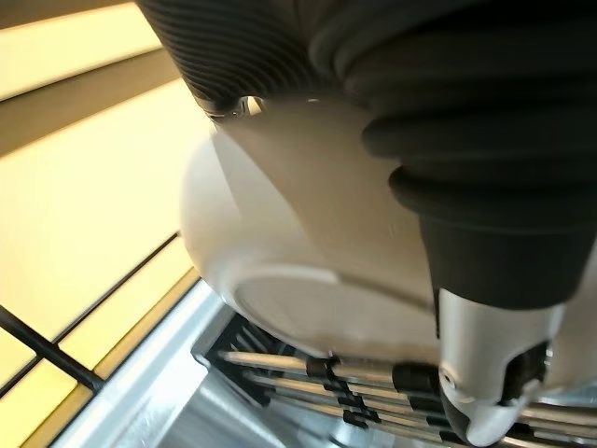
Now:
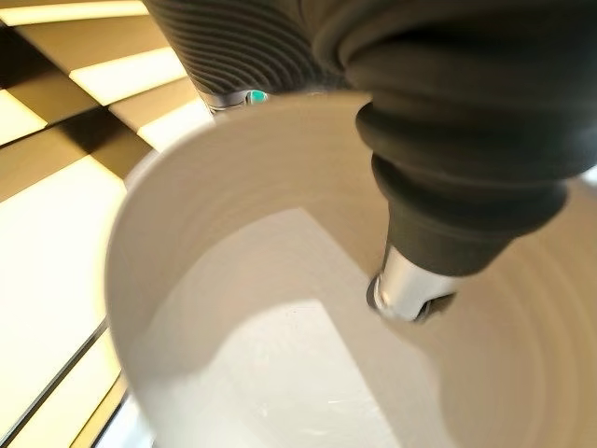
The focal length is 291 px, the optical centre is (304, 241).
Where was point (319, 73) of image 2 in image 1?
on the gripper
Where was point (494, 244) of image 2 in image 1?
on the gripper
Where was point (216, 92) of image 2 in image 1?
on the gripper
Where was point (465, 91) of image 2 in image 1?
on the gripper
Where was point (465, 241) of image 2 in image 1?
on the gripper
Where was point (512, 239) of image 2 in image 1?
on the gripper
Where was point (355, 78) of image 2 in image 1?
on the gripper
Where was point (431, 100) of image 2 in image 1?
on the gripper
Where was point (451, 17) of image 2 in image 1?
on the gripper
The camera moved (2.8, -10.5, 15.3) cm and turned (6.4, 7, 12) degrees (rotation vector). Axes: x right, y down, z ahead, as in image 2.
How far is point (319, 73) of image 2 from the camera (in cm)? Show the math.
In image 1: it moves with the camera, so can't triangulate
Estimated depth ≈ 8.0 cm
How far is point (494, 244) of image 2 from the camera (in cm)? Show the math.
In image 1: it moves with the camera, so can't triangulate
Estimated depth ≈ 6.4 cm
